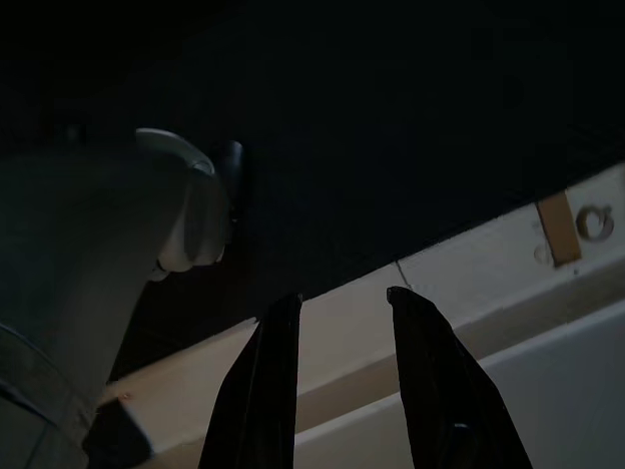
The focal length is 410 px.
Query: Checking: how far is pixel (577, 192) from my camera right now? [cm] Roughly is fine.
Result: around 63 cm
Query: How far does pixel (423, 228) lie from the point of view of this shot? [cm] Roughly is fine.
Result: around 64 cm
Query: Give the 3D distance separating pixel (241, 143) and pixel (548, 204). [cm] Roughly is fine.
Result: around 49 cm
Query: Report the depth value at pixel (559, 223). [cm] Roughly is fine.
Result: around 64 cm
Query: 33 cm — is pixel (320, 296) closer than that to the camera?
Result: no
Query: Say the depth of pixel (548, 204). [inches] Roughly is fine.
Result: around 25 in
